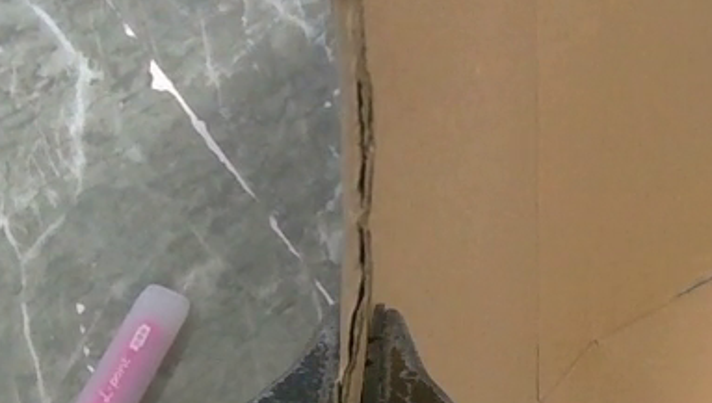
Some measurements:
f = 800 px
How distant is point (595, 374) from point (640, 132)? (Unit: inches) 4.8 in.
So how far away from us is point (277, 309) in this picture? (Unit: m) 0.392 m.
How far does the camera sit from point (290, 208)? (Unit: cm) 42.1 cm.
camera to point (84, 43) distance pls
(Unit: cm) 44.7 cm.
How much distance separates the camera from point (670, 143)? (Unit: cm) 37.3 cm.
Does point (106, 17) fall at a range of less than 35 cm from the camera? Nope.
